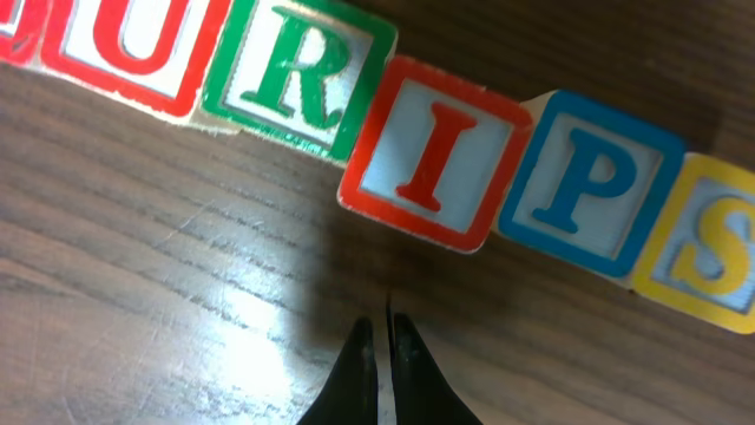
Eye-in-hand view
To put the block seen at (446,131) where the red-faced cube seen at (126,46) is, should it go right or left in the photo?
A) left
B) right
-> A) left
Tell me if the red-faced cube seen at (126,46) is up or down from the block seen at (446,131) in this photo.
A) down
B) up
-> B) up
is the block seen at (446,131) less than 7cm across
A) No
B) Yes
-> B) Yes
